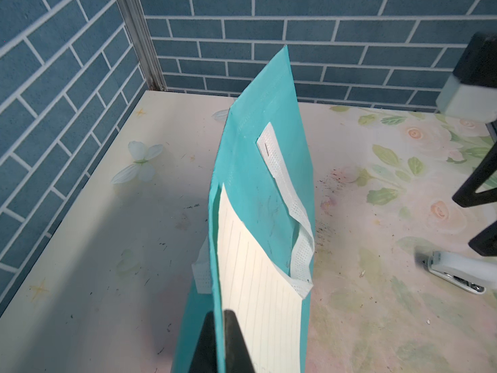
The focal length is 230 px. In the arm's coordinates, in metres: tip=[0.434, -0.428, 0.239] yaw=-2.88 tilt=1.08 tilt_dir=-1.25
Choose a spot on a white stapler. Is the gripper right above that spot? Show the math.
White stapler: pixel (475, 275)
Going straight down, the gripper lands at: (220, 314)
Gap right in the picture ≈ 0.285 m
Gap up in the picture ≈ 0.059 m
Picture right, in the arm's axes = (cos(yaw), sin(yaw)) = (cos(-2.88), sin(-2.88)) = (-0.966, -0.259)
Picture up, in the arm's axes = (-sin(yaw), cos(yaw)) = (0.259, -0.966)
Move = gap right × picture right + gap up × picture up = 0.285 × (-0.966, -0.259) + 0.059 × (0.259, -0.966) = (-0.260, -0.131) m
Goal = tip + move = (0.434, -0.428) + (-0.260, -0.131) = (0.174, -0.559) m
Distance to move = √((-0.260)² + (-0.131)²) = 0.291 m
Lined up (within 0.02 m)? 0.291 ≥ 0.02, so no
